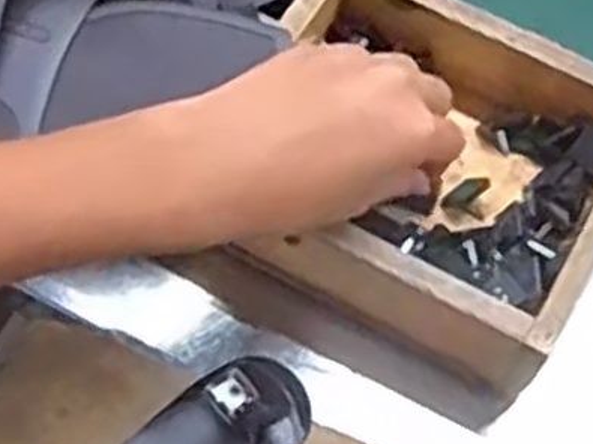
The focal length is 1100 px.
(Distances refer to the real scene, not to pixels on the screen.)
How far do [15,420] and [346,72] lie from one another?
0.197m

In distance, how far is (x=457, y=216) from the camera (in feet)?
1.740

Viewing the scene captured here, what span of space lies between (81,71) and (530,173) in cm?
22.5

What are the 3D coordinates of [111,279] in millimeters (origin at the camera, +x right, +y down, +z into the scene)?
(-87, 27, 524)

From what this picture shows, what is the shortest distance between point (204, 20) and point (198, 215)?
0.408 ft

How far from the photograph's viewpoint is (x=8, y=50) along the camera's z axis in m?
0.492

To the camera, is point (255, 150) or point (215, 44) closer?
point (255, 150)

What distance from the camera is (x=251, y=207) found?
16.80 inches

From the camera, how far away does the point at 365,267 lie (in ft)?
1.624

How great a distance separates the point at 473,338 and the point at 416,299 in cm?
3.1

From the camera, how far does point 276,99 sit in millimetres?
435

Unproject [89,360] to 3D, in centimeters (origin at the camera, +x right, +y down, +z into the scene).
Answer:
(-8.8, 5.9, 46.8)

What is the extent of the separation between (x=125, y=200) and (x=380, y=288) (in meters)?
0.138

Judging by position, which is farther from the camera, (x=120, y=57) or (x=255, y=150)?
(x=120, y=57)

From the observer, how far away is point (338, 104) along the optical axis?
43.3cm

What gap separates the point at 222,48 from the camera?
0.508 m

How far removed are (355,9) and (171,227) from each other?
0.612 feet

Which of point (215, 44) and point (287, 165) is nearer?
point (287, 165)

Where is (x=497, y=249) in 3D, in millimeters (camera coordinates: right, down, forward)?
(93, 13, 509)

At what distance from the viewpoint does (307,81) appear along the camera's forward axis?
17.40 inches

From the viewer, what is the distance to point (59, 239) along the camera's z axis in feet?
1.338
